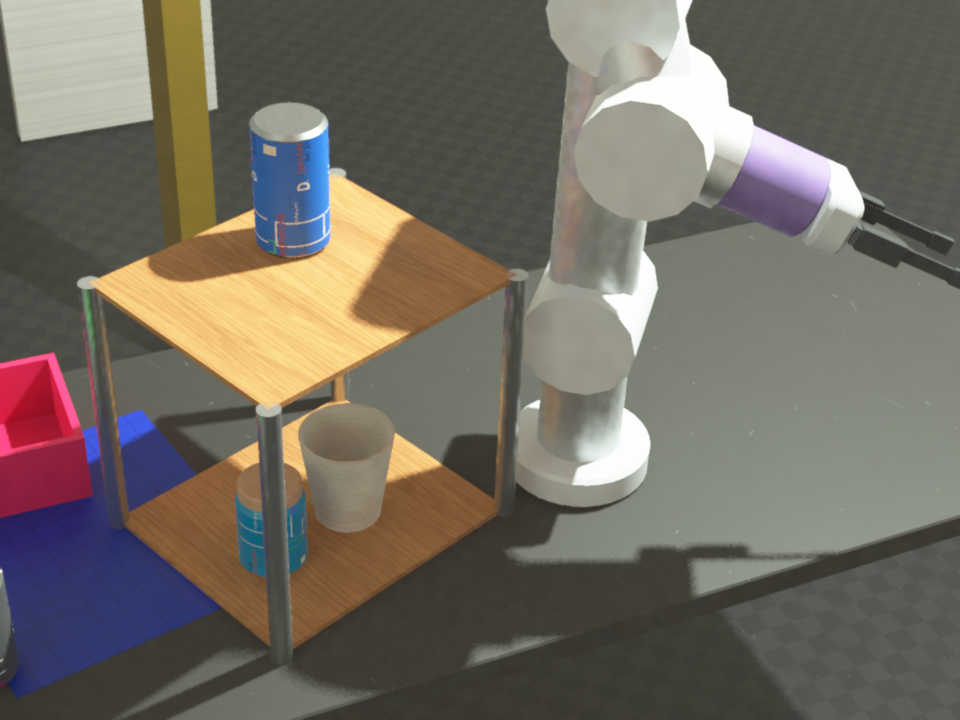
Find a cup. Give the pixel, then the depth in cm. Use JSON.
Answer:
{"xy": [351, 483], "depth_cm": 149.8}

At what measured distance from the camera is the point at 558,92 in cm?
407.5

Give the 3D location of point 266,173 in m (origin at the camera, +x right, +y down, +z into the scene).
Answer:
(-0.180, -0.158, 1.385)

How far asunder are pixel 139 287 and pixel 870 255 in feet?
2.01

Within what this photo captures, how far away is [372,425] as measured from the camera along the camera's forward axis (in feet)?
5.09

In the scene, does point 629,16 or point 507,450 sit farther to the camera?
point 507,450

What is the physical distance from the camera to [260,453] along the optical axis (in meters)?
1.28

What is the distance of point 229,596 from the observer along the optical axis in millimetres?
1472

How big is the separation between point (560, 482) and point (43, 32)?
247.5cm

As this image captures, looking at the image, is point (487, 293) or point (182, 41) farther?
point (182, 41)

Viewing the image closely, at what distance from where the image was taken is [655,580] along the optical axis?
1.52 metres

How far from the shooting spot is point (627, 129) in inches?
50.89

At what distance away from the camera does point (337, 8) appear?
4.43m

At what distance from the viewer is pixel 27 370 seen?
163.8 centimetres

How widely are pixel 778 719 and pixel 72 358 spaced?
4.892ft

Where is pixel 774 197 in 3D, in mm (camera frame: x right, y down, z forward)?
(241, -133, 1343)

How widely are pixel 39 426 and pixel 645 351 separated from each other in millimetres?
651

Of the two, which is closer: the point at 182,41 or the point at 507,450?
the point at 507,450
